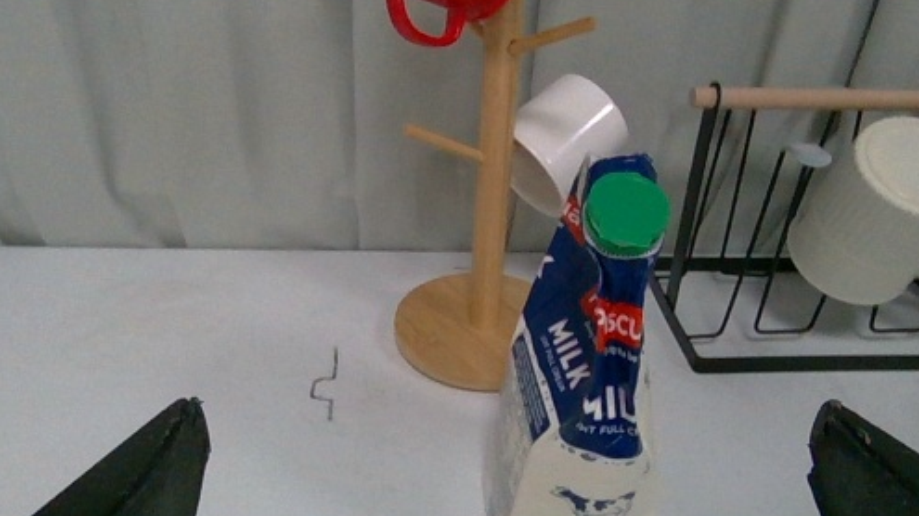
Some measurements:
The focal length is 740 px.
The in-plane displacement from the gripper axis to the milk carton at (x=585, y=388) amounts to 5.6cm right and 12.9cm down.
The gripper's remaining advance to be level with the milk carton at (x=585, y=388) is 15.5cm.
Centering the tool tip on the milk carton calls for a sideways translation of 5.6cm right.
